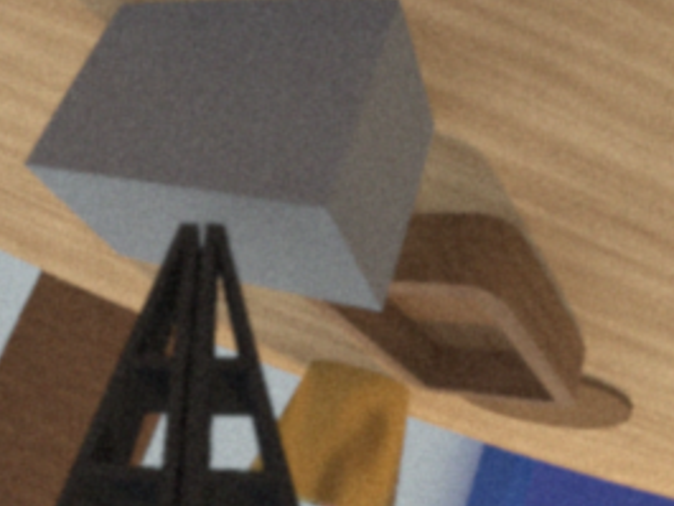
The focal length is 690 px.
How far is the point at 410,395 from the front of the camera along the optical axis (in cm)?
38.8

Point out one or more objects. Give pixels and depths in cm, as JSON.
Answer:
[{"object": "cup", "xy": [347, 441], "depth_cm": 34.1}, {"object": "block", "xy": [250, 138], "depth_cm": 11.2}, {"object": "tray", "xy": [459, 329], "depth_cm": 25.6}]

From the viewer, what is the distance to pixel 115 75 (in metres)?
0.131

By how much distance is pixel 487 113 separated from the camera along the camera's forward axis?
14.1cm

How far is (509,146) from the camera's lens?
0.149 m

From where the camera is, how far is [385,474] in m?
0.345

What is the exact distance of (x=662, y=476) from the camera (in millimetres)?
410

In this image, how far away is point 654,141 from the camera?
0.131 meters
